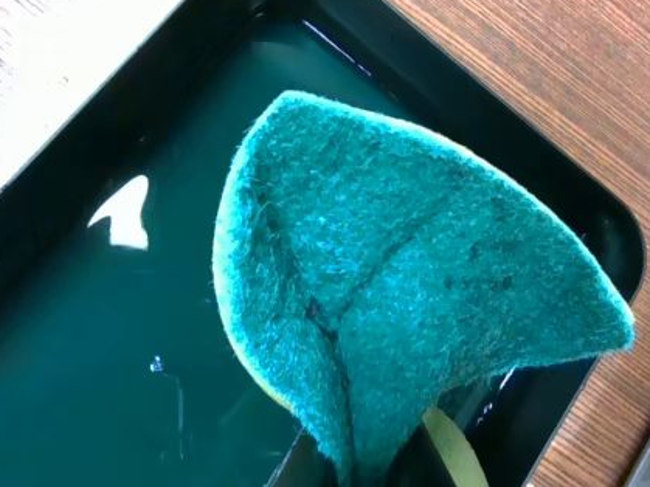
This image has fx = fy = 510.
Find the difference in distance from the camera, pixel (447, 69) versus the teal sponge at (397, 292). Answer in a sentence.
Answer: The offset in depth of pixel (447, 69) relative to the teal sponge at (397, 292) is 9.4 centimeters.
how far pixel (114, 351) from the teal sponge at (397, 292)
Answer in a sentence.
Answer: Pixel (114, 351) and the teal sponge at (397, 292) sit about 14.1 centimeters from each other.
In terms of distance to the camera, which is greater: pixel (390, 360) or pixel (539, 168)? Answer in a sentence.
Answer: Of pixel (390, 360) and pixel (539, 168), the one sitting further away is pixel (539, 168).
